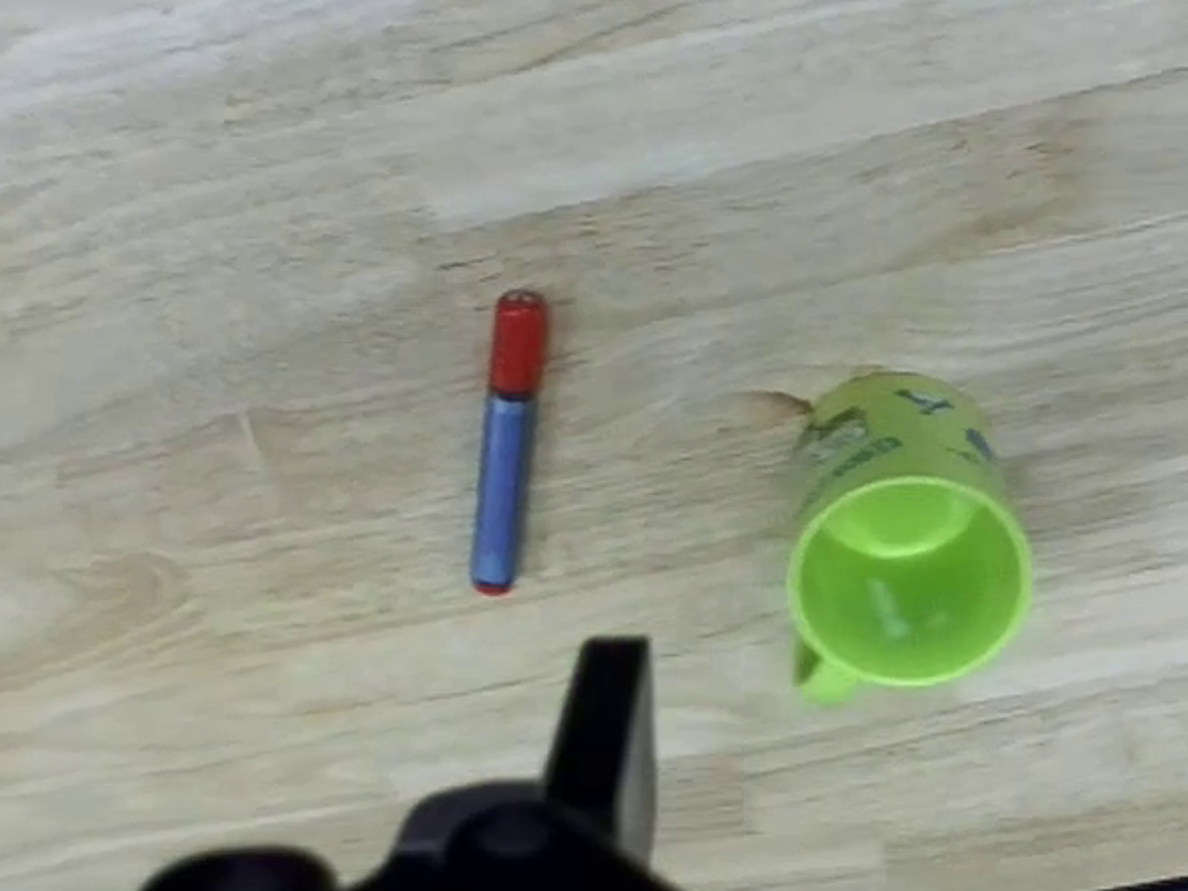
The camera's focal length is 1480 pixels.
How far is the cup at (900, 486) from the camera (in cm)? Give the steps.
Physical size ≈ 12.0 cm
Edge pixels: (890, 374), (918, 686)
Size in the image = √((918 - 890)² + (686 - 374)²) = 313 px
Depth = focal length · physical size / size in the image = 1480 · 12.0 / 313 = 56.7 cm
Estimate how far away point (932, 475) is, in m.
0.50
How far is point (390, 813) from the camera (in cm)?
69.0
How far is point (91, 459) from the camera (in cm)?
60.4
